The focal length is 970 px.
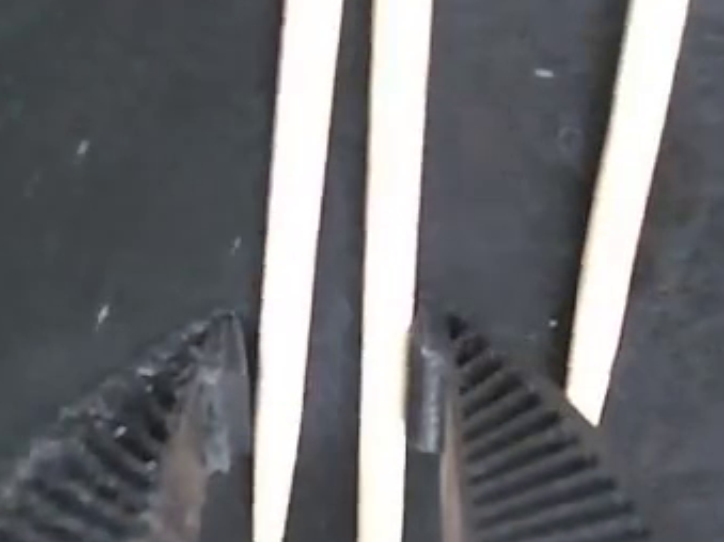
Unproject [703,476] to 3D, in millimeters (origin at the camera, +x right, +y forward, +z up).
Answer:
(46, 136, -28)

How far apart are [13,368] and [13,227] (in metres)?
0.019

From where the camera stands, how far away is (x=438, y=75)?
11.0 cm

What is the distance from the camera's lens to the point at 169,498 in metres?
0.100

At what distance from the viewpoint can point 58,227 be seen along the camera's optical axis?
0.112 metres

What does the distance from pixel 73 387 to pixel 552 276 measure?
0.061m

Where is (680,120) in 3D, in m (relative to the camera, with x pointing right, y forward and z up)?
(0.037, 0.115, 0.018)

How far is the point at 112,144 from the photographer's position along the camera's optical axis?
0.109 metres

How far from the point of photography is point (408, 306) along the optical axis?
0.121 metres

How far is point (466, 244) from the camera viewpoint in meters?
0.118

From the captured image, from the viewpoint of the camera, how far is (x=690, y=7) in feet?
0.361

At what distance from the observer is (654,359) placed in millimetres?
128

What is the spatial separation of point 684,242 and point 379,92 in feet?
0.142

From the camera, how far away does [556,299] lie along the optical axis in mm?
122

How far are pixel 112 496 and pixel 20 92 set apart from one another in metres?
0.045

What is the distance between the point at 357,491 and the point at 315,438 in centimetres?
1.1

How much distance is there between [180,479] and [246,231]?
29mm

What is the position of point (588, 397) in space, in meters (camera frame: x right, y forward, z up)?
(0.029, 0.128, -0.016)
